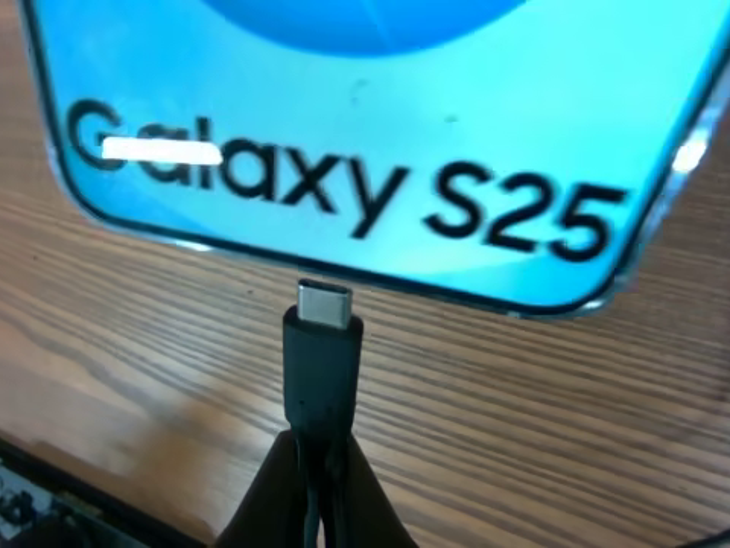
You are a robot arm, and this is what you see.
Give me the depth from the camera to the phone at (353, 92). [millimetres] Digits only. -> 50
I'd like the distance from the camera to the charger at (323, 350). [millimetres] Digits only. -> 80
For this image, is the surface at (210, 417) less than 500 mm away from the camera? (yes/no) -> Yes.
